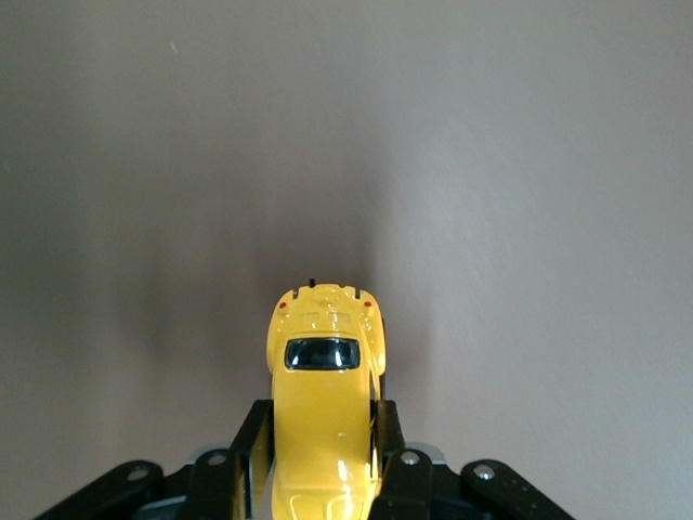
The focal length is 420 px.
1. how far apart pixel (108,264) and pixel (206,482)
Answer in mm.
121 mm
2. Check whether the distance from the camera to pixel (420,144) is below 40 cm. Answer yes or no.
yes
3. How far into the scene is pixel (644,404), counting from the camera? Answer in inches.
7.3 in
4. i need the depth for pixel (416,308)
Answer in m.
0.183 m
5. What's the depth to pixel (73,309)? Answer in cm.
19.0 cm
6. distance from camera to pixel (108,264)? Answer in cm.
18.5 cm
